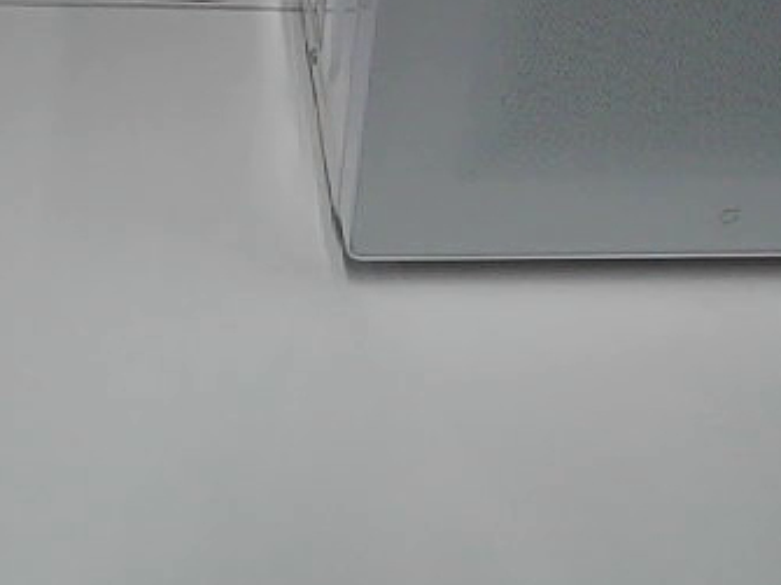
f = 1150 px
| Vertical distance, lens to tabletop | 353mm |
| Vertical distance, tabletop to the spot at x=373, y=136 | 78mm |
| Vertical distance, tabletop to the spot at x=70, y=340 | 0mm |
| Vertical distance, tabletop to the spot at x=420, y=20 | 132mm |
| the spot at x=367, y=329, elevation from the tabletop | 0mm |
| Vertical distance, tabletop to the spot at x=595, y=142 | 73mm |
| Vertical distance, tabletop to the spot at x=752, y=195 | 45mm |
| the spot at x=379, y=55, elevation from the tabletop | 115mm |
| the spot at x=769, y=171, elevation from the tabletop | 58mm |
